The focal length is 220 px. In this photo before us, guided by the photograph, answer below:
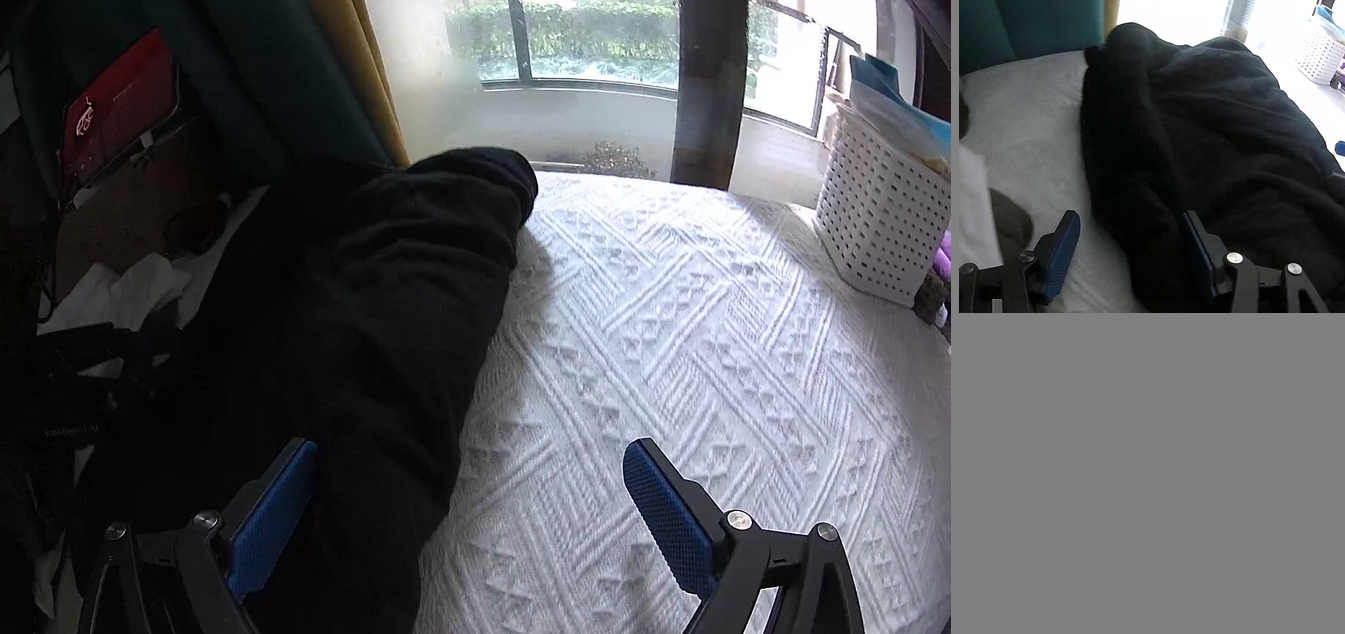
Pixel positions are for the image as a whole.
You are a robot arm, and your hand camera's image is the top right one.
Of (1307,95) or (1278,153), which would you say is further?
(1307,95)

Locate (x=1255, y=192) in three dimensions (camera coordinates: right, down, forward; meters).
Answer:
(0.074, 0.024, 0.139)

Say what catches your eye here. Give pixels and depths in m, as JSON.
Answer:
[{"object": "black fleece garment", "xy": [1201, 147], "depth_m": 0.162}, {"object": "grey-brown garment", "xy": [1013, 220], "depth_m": 0.120}]

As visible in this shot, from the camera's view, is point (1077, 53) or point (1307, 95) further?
point (1307, 95)

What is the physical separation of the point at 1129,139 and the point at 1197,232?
0.078 metres

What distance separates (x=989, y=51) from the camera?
0.197 m

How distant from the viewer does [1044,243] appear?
8.1cm

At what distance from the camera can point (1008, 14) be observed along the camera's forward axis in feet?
0.571

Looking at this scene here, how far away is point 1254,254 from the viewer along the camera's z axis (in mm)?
109

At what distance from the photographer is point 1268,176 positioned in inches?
5.54

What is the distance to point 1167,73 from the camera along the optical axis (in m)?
0.199

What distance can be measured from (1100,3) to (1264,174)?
10.20 inches

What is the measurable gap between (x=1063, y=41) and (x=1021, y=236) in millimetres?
248

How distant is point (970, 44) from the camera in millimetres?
167

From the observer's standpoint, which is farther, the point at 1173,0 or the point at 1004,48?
the point at 1173,0

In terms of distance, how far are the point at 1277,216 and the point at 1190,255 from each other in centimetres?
6.9

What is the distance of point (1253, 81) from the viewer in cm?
19.2

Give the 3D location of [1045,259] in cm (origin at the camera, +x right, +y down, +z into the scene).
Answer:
(-4.1, 4.1, 7.1)
